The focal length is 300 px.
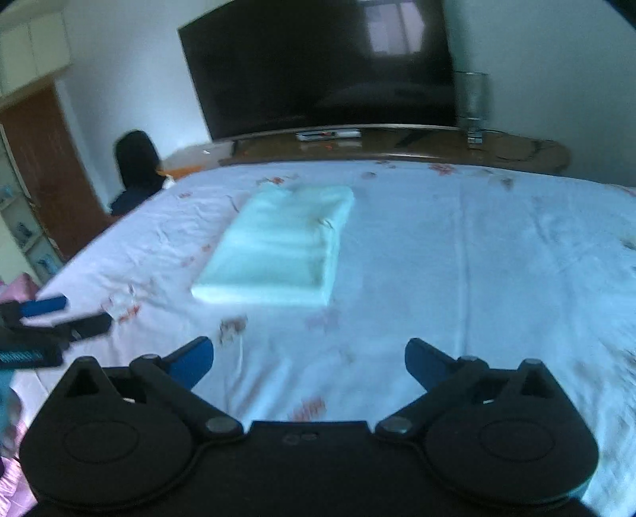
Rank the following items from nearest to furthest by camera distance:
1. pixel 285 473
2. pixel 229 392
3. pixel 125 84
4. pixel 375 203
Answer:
1. pixel 285 473
2. pixel 229 392
3. pixel 375 203
4. pixel 125 84

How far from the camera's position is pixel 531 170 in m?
0.721

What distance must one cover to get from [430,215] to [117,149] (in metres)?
2.628

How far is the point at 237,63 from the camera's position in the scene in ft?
3.397

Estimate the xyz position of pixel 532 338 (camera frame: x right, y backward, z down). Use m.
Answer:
(0.239, -0.249, 0.072)

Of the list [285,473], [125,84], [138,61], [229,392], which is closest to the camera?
[285,473]

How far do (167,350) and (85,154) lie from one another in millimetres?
3466

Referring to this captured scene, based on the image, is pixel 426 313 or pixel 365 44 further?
pixel 365 44

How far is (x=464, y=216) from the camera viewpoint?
1.434 feet

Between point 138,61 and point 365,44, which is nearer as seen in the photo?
point 365,44

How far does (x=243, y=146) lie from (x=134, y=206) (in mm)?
1198

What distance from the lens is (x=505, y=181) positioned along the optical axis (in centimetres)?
50.6

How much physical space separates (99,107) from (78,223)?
1.351 metres

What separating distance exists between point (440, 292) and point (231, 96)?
1.303m

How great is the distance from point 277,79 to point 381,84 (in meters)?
0.436

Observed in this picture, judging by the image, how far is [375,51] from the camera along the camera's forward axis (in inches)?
32.15

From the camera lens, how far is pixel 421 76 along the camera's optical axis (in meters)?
0.816

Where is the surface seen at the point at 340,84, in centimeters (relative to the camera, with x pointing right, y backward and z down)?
(10.6, -96.5, -71.2)

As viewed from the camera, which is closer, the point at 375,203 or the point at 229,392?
the point at 229,392

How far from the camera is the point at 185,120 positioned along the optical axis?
1670 millimetres

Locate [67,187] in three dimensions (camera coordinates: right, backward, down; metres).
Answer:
(-2.688, -2.323, -0.916)

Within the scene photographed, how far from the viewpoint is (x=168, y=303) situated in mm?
413

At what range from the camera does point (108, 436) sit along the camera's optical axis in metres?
0.043
